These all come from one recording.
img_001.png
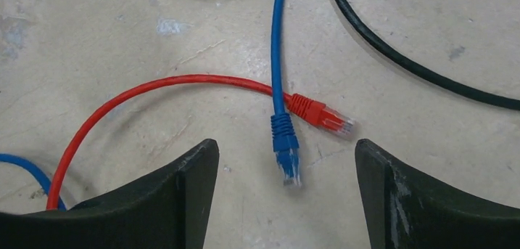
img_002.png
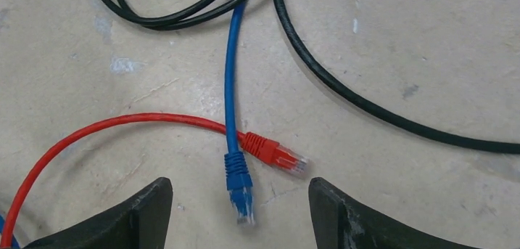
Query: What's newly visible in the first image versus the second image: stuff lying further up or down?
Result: down
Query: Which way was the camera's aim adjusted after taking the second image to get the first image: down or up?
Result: down
